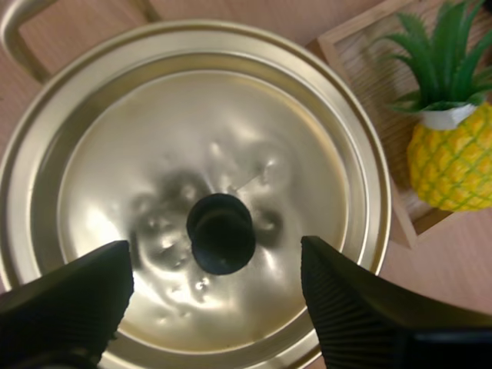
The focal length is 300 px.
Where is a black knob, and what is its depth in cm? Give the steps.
Pixel: (221, 234)
Endpoints: (190, 240), (253, 227)
Size in the image = √((253 − 190)² + (240 − 227)²) = 64 px
Actual size ≈ 2.3 cm
Depth = focal length × actual size ÷ size in the image = 300 × 2.3 ÷ 64 = 10.8 cm
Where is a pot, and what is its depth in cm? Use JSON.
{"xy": [307, 169], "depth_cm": 14.0}
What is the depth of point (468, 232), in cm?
25.0
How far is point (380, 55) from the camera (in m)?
0.205
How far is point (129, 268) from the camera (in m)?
0.118
